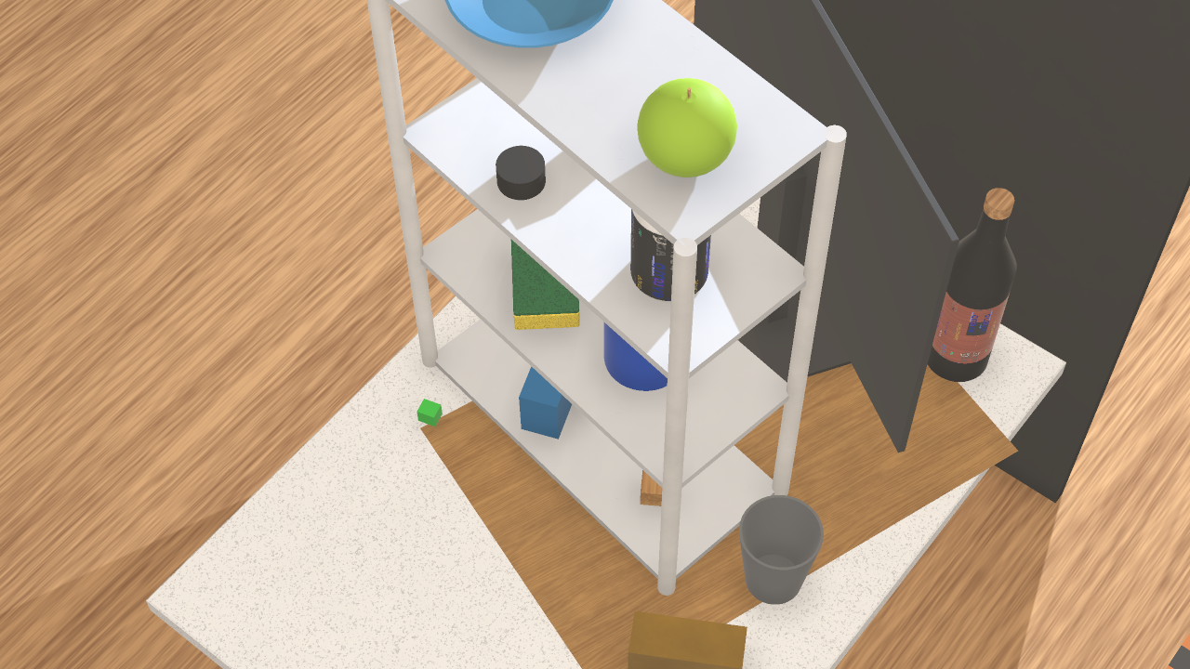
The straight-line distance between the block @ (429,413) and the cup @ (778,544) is 0.43 m.
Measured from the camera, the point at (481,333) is 2.22 m away.
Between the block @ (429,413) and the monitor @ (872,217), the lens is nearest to the monitor.
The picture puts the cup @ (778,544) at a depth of 2.04 m.
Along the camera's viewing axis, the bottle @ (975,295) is 2.04 m out.
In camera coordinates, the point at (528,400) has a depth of 2.09 m.
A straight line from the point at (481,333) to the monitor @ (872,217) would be 0.57 m long.
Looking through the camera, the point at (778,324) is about 2.22 m away.
